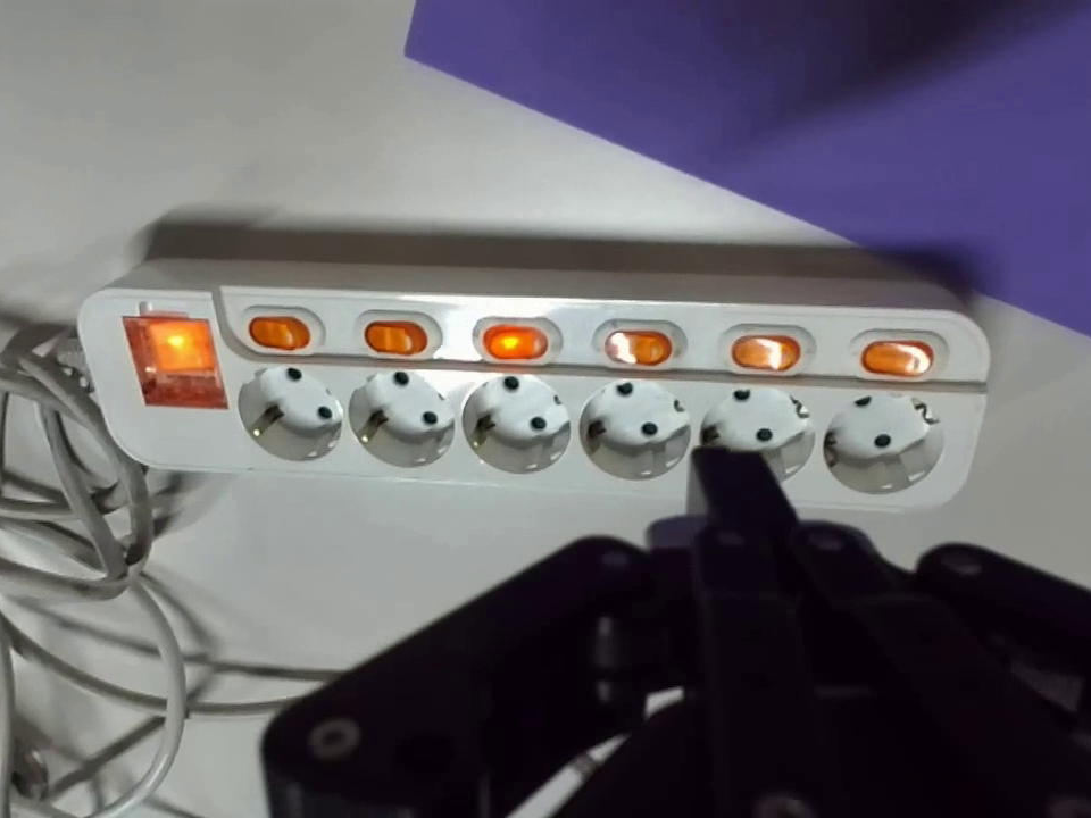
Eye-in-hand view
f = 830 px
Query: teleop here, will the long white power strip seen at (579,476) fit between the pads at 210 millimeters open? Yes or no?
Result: yes
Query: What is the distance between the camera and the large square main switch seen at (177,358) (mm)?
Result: About 291 millimeters from the camera.
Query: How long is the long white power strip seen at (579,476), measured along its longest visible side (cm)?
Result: I make the long white power strip seen at (579,476) about 31.1 centimeters.
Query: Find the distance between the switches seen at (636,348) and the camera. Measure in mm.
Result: Roughly 283 millimeters.
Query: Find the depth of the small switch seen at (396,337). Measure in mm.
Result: Estimated at 283 millimeters.
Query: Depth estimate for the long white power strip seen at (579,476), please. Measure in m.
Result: 0.306 meters or so.
